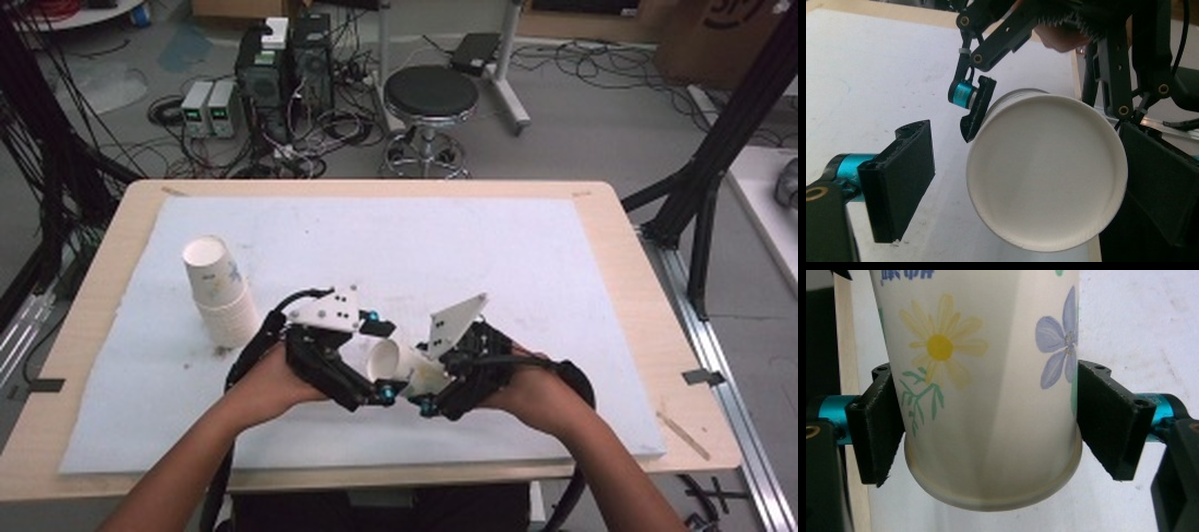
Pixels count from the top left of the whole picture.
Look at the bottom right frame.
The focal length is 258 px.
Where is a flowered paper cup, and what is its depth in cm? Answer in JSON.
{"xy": [977, 368], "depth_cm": 6.8}
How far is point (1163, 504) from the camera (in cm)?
6.8
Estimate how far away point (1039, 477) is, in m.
0.08
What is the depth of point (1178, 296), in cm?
24.7
